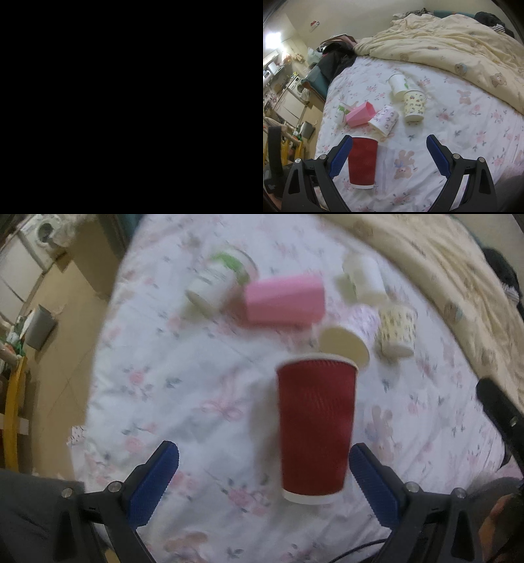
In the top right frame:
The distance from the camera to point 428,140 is 10.6 centimetres.
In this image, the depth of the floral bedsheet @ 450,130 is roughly 22.3 centimetres.
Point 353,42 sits 100.6 centimetres from the camera.
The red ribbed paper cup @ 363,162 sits 20.4 centimetres from the camera.
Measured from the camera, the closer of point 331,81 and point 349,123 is point 349,123.
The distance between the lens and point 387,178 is 20.7 centimetres.
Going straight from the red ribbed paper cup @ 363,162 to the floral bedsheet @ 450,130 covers 23.2 centimetres.
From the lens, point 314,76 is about 49.9 centimetres away.
